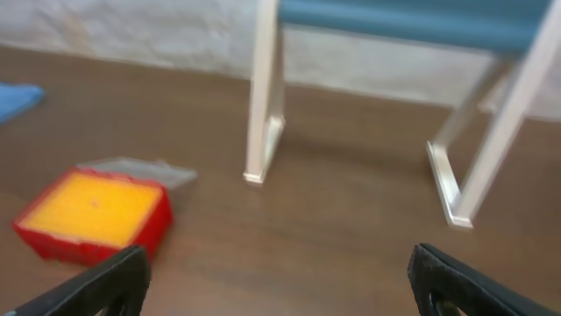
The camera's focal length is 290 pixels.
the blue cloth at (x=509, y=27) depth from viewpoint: 279 millimetres
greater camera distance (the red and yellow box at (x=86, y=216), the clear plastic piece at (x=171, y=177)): The clear plastic piece
